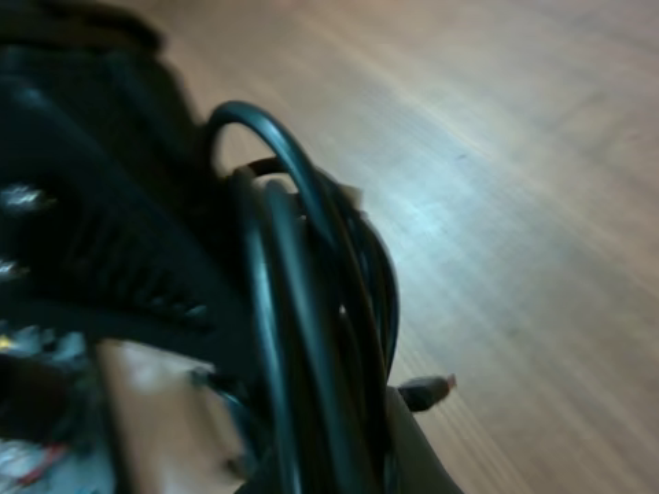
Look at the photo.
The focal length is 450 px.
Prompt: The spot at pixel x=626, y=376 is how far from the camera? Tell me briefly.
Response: I'd estimate 23.5cm.

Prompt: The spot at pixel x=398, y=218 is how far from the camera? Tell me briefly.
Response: I'd estimate 34.2cm.

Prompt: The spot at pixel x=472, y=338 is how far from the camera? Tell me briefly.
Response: I'd estimate 27.9cm.

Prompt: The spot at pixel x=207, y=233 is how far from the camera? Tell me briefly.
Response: I'd estimate 9.8cm.

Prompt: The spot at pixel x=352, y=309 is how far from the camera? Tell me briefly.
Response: I'd estimate 8.8cm.

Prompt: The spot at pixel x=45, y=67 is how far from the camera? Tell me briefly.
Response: I'd estimate 8.4cm.

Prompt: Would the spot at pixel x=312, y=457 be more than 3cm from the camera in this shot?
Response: Yes.

